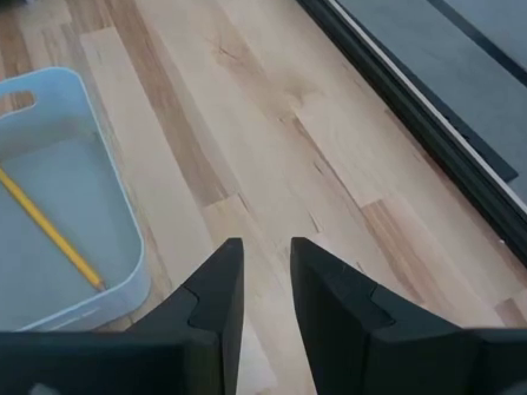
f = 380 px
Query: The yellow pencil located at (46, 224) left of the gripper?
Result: Yep
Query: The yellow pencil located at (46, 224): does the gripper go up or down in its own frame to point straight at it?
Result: Go down.
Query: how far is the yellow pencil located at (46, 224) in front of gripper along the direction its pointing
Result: Roughly 191 mm ahead of the tips.
